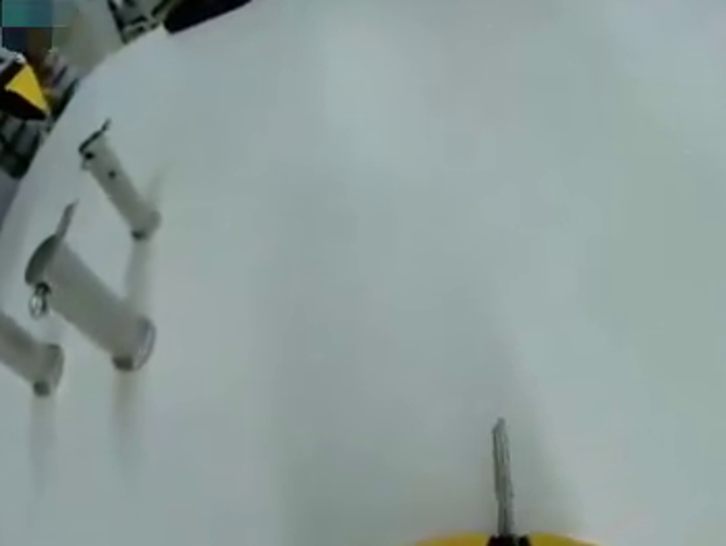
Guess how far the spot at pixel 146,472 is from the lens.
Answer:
14.0cm
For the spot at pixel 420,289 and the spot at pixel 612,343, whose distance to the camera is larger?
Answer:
the spot at pixel 420,289
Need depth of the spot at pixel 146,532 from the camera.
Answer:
12.7cm
